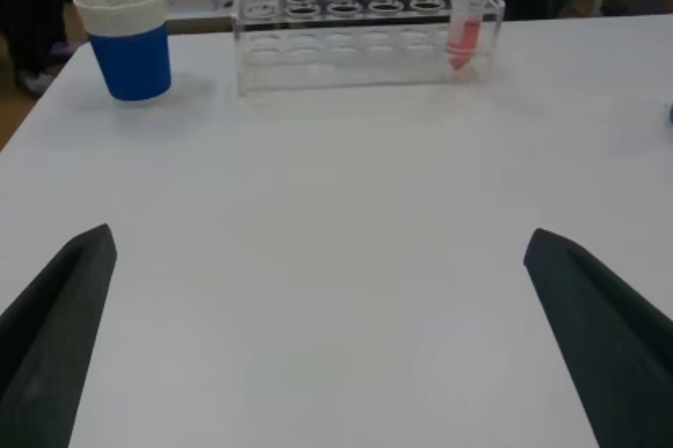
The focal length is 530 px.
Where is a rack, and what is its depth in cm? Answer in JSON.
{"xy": [364, 36], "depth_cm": 49.5}
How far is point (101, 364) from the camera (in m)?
0.277
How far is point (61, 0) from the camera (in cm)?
227.2
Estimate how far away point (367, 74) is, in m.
0.499
